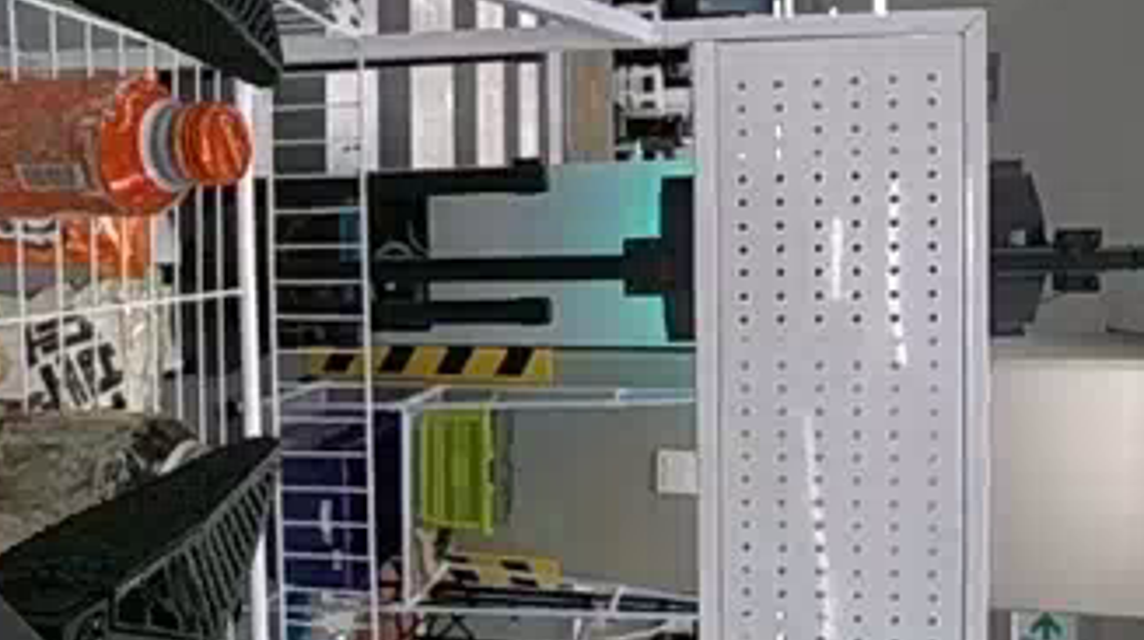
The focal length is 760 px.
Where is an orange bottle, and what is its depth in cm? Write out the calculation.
Location: (89, 148)
Endpoints: (97, 78), (97, 211)
Span in the image = 211 - 78 = 133 px
True span ≈ 6.0 cm
Depth = focal length × true span / span in the image = 760 × 6.0 / 133 = 34.3 cm
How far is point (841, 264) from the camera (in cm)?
52.4
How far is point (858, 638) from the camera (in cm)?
51.9
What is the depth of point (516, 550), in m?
2.294
